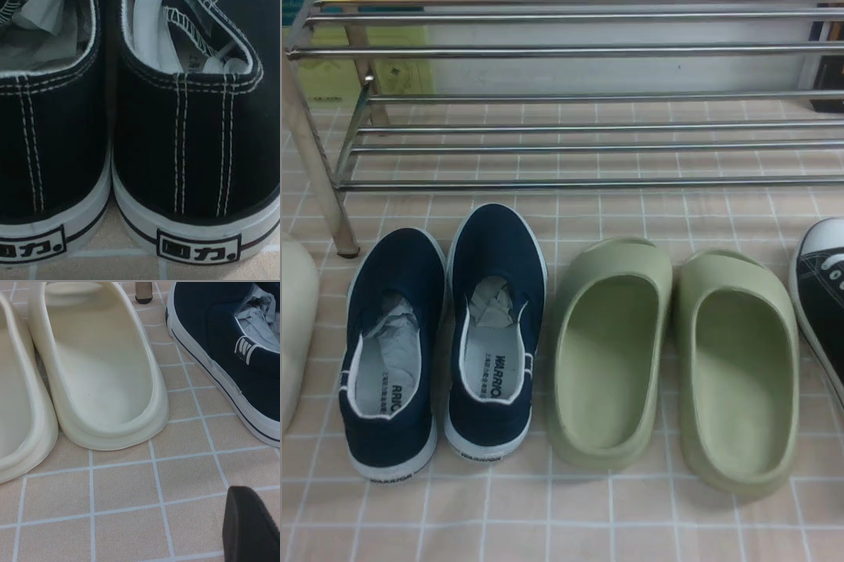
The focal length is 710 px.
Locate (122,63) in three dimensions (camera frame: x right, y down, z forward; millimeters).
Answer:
(-6, -24, 227)

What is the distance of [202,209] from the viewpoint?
23.9 centimetres

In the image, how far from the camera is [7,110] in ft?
0.705

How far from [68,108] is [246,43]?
2.33 inches

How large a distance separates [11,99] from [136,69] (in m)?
0.039

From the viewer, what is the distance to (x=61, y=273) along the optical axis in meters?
0.269

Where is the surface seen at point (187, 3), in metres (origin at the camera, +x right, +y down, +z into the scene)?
(0.016, -0.045, 0.235)

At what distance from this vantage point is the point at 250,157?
0.228 meters

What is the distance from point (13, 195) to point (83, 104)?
3.9cm

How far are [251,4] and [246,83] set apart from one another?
0.120 feet

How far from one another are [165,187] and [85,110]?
3.7cm

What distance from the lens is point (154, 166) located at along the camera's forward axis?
23.5 cm

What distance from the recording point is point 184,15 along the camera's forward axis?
9.21 inches

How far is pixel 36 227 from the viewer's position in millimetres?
246

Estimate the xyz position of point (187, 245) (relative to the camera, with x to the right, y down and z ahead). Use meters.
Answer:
(0.017, 0.037, 0.253)

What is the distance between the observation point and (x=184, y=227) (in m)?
0.245

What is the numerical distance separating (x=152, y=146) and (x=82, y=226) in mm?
50

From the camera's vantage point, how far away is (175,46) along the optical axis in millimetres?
238
